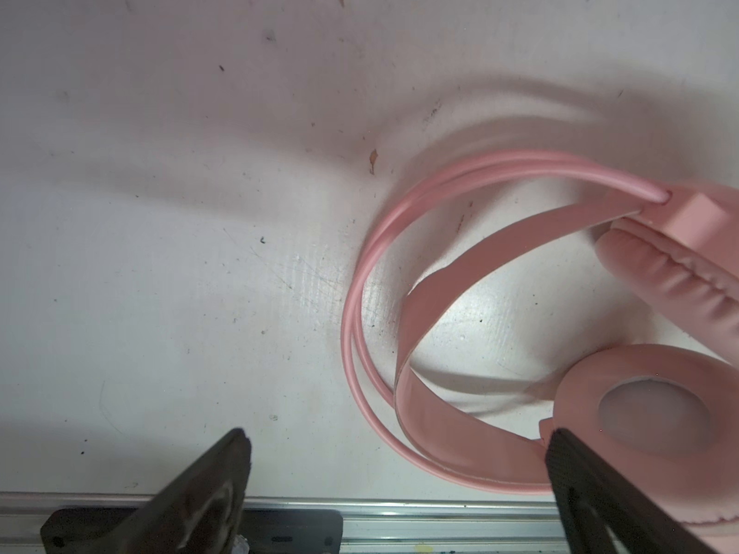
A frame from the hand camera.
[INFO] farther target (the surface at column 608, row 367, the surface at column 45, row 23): the surface at column 608, row 367
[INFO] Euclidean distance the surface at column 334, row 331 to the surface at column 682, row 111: 0.220 meters
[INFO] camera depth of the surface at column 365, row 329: 0.190 meters
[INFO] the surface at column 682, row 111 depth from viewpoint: 0.146 meters
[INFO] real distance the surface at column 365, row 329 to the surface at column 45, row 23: 0.185 meters
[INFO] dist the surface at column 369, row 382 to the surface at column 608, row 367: 0.155 meters
